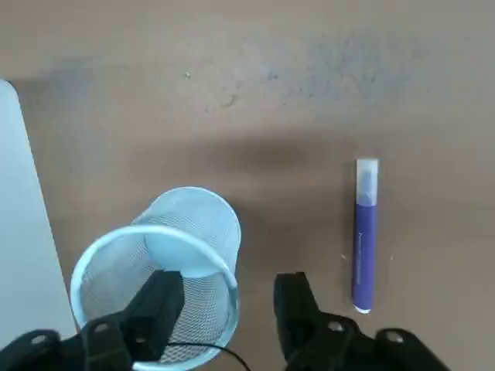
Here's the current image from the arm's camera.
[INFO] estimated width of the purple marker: 1.6 cm
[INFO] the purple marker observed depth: 22.8 cm
